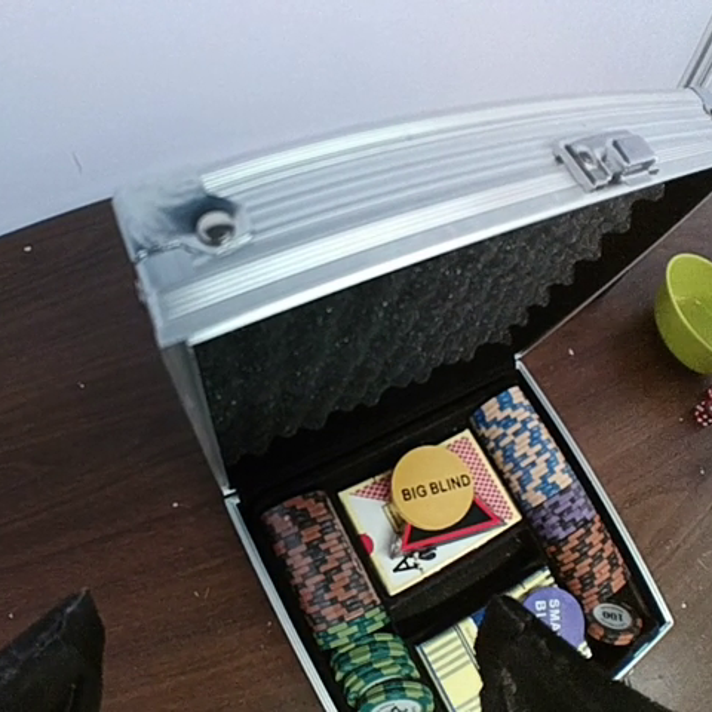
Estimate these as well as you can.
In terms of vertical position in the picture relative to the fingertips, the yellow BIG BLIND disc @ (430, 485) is further up.
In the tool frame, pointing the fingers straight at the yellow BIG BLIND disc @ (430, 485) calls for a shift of 0.08 m to the right and 0.08 m down.
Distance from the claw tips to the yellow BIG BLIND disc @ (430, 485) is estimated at 0.18 m.
